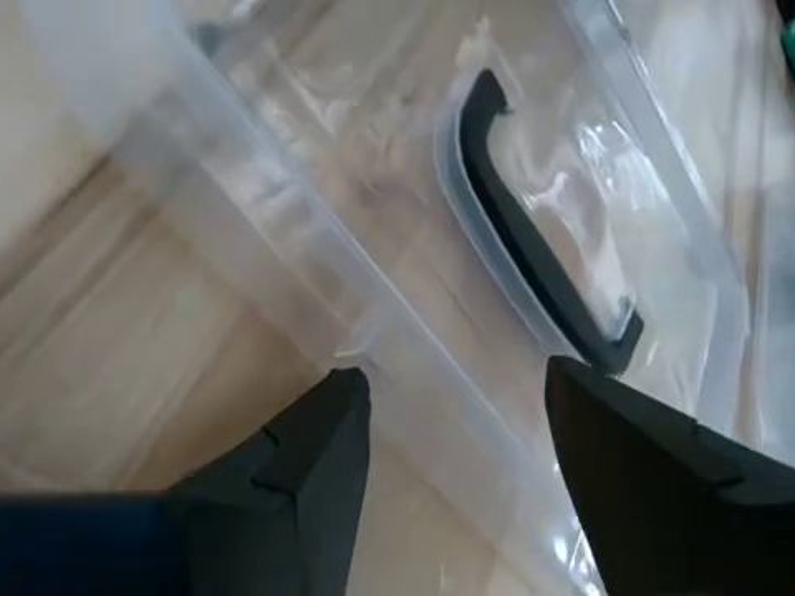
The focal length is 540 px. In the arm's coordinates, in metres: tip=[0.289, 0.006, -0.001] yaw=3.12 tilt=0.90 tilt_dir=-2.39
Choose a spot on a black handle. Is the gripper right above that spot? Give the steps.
Black handle: at (540, 249)
Spot straight below the gripper: (399, 391)
Offset right in the picture ≈ 0.056 m
Offset up in the picture ≈ 0.045 m
Picture right, in the arm's axes = (cos(yaw), sin(yaw)) = (cos(3.12), sin(3.12)) = (-1.000, 0.022)
Picture up, in the arm's axes = (-sin(yaw), cos(yaw)) = (-0.022, -1.000)
Move = offset right × picture right + offset up × picture up = 0.056 × (-1.000, 0.022) + 0.045 × (-0.022, -1.000) = (-0.057, -0.044) m
Target = tip + move = (0.289, 0.006) + (-0.057, -0.044) = (0.232, -0.038) m
Distance to move = √((-0.057)² + (-0.044)²) = 0.072 m
Lined up (within 0.02 m)? 0.072 ≥ 0.02, so no
